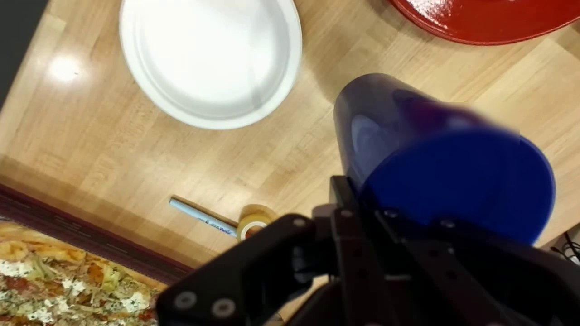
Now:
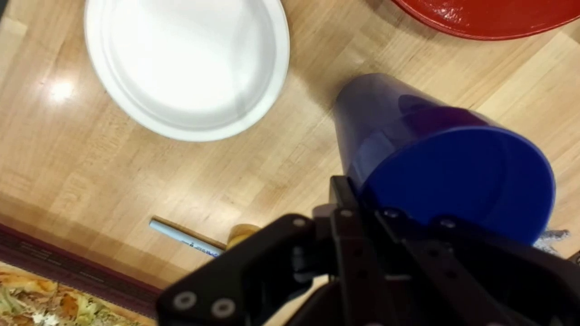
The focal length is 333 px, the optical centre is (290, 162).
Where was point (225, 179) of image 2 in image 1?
[239, 163]
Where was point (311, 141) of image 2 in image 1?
[317, 131]
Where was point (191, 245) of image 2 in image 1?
[206, 222]
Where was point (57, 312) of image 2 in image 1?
[84, 279]
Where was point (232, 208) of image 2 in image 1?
[244, 190]
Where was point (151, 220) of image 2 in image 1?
[171, 199]
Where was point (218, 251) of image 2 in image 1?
[230, 229]
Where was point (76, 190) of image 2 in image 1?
[104, 170]
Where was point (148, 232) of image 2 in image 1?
[168, 209]
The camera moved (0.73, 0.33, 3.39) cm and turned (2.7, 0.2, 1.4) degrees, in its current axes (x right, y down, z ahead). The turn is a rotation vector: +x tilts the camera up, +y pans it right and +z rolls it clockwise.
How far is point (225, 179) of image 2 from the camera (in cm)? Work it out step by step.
In image 1: (239, 163)
Lens distortion: small
With the camera's turn undone = (239, 163) rotated by (-2.7, -0.2, -1.4) degrees = (238, 180)
Disparity in x = 238 − 225 = 13 px
Pixels from centre = 238 − 290 = -52 px
Depth = (focal length × move right − pixels from centre × move ahead) / disparity = (333 × 0.73 − (-52) × 3.39) / 13 = (243.09 − (-176.28)) / 13 = 419.37 / 13 = 32.3 cm
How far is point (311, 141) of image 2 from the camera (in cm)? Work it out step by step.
In image 1: (317, 131)
Lens distortion: small
With the camera's turn undone = (317, 131) rotated by (-2.7, -0.2, -1.4) degrees = (315, 146)
Disparity in y = 146 − 141 = 5 px, too small to triangulate
Estimated depth ≈ 31.4 cm
